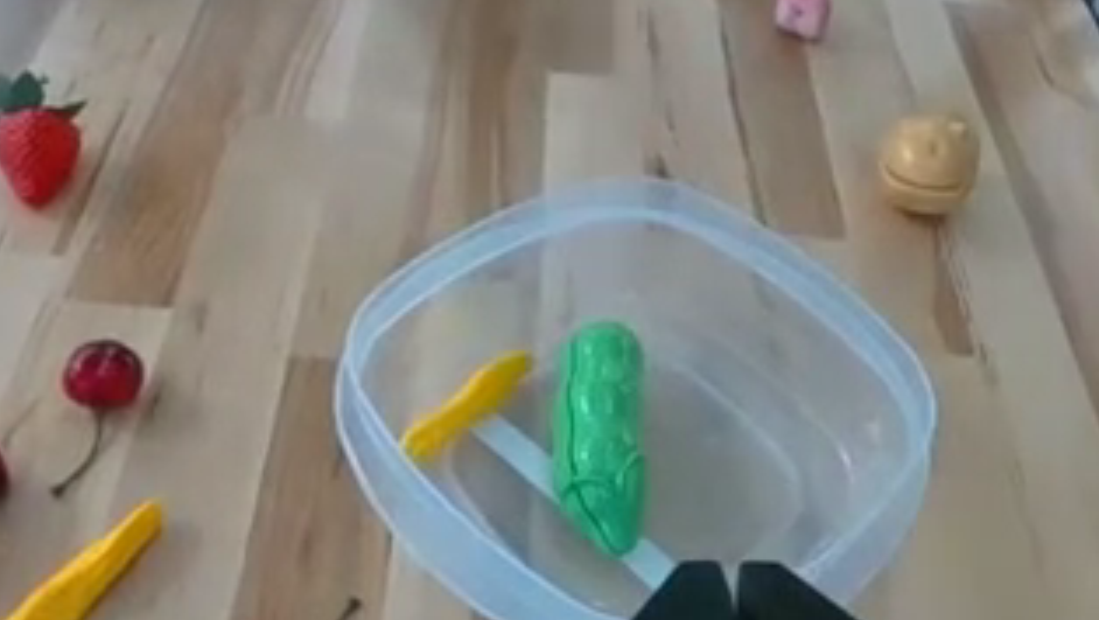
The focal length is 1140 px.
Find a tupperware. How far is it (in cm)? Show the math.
Position in the image: (789, 394)
Edges: (359, 483), (902, 343)
Apparent size = √((902 - 359)² + (483 - 343)²) = 561 px
Real size ≈ 21.1 cm
Depth = focal length × real size / apparent size = 1140 × 21.1 / 561 = 42.9 cm
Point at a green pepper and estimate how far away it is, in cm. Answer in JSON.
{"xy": [603, 359], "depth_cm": 39.1}
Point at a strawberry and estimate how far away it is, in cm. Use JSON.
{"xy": [33, 134], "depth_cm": 42.1}
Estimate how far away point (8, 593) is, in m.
0.334
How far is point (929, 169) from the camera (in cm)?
49.6
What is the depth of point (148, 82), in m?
0.491
